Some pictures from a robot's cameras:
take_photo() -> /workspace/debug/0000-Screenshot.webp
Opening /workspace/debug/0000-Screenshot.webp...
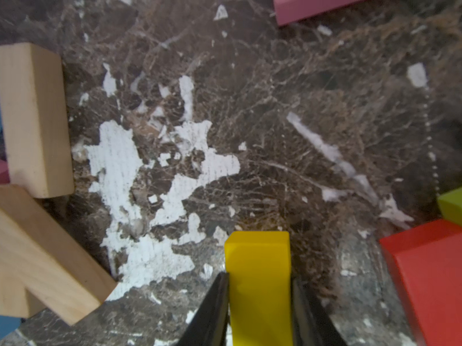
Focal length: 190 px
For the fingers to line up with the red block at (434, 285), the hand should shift 7.1 cm right.
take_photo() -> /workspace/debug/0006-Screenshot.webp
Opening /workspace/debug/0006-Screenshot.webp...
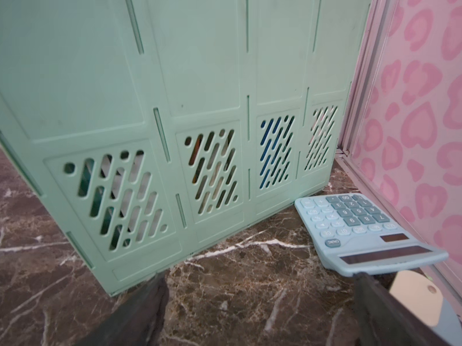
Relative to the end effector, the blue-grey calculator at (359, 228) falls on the right.
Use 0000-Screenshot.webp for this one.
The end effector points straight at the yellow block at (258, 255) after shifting 0.1 cm left and 2.2 cm up.
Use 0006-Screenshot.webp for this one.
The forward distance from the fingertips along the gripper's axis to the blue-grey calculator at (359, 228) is 12.8 cm.
